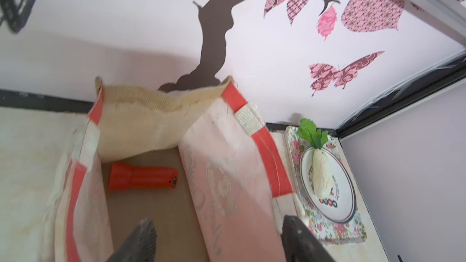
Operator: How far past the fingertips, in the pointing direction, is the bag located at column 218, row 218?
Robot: Approximately 18.9 cm
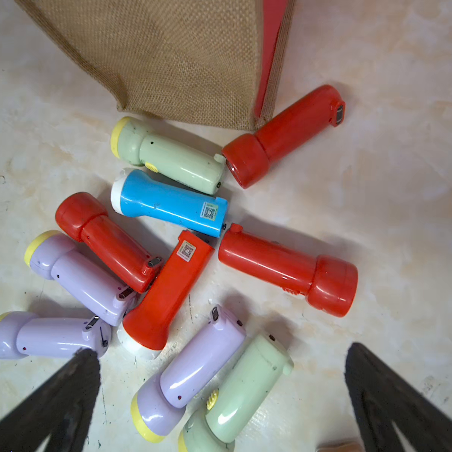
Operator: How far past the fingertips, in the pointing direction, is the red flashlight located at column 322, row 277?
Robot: Approximately 11.0 cm
